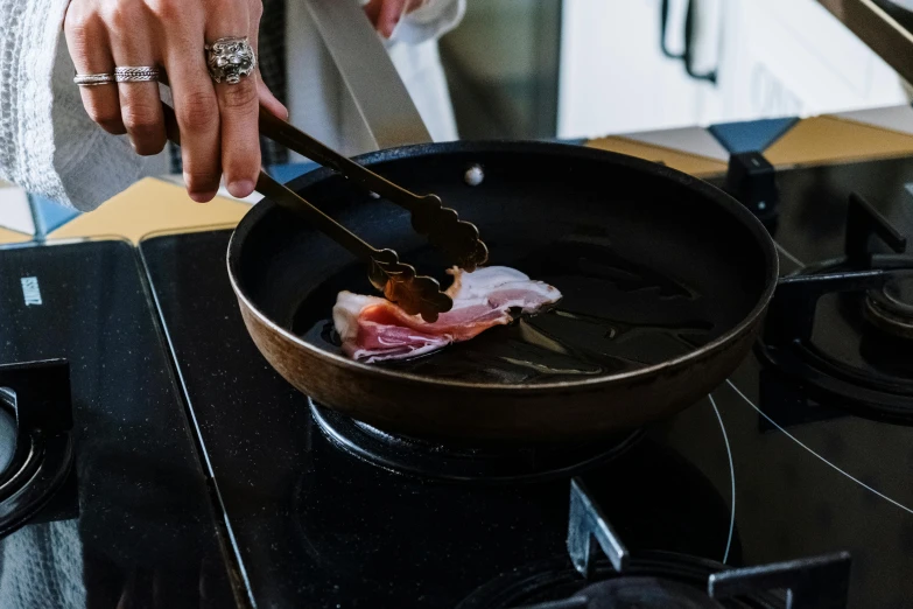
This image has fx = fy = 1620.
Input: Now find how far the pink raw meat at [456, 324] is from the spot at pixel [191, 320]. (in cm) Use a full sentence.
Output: The spot at pixel [191, 320] and the pink raw meat at [456, 324] sit about 15.7 centimeters from each other.
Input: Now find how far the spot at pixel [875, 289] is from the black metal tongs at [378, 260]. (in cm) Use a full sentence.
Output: The black metal tongs at [378, 260] and the spot at pixel [875, 289] sit about 26.5 centimeters from each other.
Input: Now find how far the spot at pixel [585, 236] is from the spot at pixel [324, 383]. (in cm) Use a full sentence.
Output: The spot at pixel [324, 383] and the spot at pixel [585, 236] sit about 25.5 centimeters from each other.
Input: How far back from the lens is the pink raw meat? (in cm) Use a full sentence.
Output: The pink raw meat appears at a camera distance of 80.5 centimeters.
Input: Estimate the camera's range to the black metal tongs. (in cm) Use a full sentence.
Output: From the viewpoint of this photo, the black metal tongs are 79.8 centimeters away.
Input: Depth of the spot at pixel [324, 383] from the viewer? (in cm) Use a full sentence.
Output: In this image, the depth of the spot at pixel [324, 383] is roughly 70.0 centimeters.
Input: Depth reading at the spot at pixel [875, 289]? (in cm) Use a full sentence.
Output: The spot at pixel [875, 289] appears at a camera distance of 85.2 centimeters.
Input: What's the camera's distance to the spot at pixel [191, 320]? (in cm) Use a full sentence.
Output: Judging by eye, the spot at pixel [191, 320] is 87.1 centimeters from the camera.
